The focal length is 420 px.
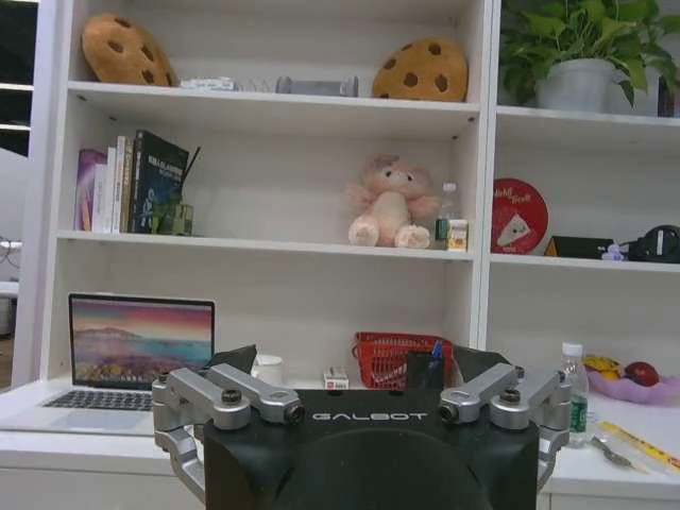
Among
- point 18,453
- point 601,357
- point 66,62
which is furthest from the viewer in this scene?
point 601,357

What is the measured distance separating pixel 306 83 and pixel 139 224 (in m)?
0.538

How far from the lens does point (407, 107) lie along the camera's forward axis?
3.148ft

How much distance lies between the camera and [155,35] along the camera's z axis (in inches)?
47.12

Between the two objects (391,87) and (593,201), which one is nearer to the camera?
(391,87)

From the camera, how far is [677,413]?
96.1cm

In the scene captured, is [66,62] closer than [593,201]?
Yes

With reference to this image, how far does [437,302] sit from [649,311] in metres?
0.624

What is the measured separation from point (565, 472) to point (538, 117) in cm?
75.0

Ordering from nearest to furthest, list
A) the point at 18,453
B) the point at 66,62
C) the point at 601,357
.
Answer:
1. the point at 18,453
2. the point at 66,62
3. the point at 601,357

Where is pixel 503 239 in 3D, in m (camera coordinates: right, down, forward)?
(0.456, -0.049, 1.122)

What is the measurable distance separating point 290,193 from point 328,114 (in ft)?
0.874

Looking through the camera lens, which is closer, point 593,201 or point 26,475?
point 26,475

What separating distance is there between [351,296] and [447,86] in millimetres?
615

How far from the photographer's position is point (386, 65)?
3.715 feet

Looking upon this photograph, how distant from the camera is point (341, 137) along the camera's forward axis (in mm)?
1199

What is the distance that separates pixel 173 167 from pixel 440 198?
725mm

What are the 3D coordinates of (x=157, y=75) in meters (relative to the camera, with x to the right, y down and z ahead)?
(-0.455, -0.468, 1.060)

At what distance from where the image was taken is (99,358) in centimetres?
86.5

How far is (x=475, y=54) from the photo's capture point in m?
1.014

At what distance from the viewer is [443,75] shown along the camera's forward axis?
105.3cm

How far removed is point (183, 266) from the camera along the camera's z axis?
118.9cm

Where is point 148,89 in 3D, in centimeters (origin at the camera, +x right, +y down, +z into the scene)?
(-43.2, -39.0, 95.5)
